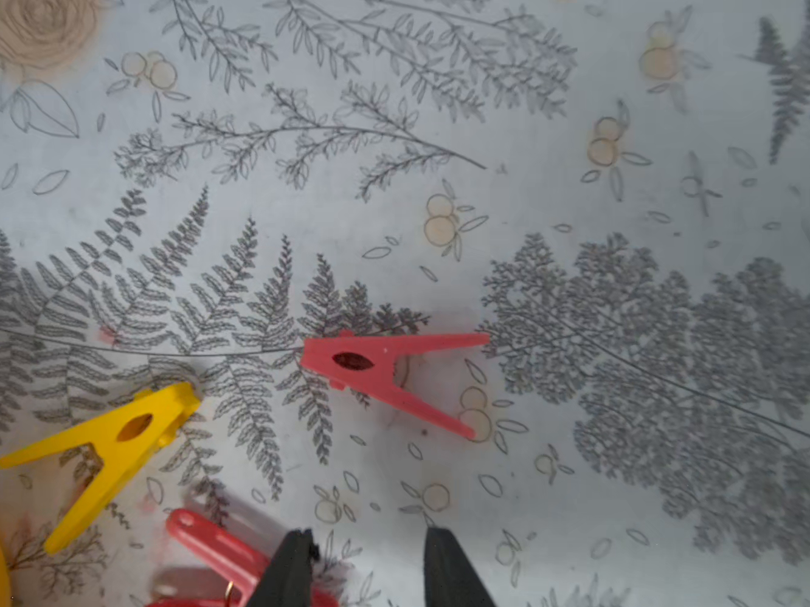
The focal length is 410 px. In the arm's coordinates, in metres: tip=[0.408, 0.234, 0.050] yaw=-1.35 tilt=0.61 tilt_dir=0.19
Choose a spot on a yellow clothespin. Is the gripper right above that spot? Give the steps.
Yellow clothespin: pixel (127, 434)
Going straight down, the gripper lands at: (367, 510)
Gap right in the picture: about -0.070 m
Gap up in the picture: about 0.023 m
Picture right, in the arm's axes = (cos(yaw), sin(yaw)) = (cos(-1.35), sin(-1.35)) = (0.219, -0.976)
Picture up, in the arm's axes = (-sin(yaw), cos(yaw)) = (0.976, 0.219)
Move = gap right * picture right + gap up * picture up = -0.070 * (0.219, -0.976) + 0.023 * (0.976, 0.219) = (0.007, 0.073) m
Goal = tip + move = (0.408, 0.234) + (0.007, 0.073) = (0.415, 0.307) m
Length of the move = sqrt(0.007^2 + 0.073^2) = 0.073 m
Lined up (within 0.02 m)? 0.073 >= 0.02, so no
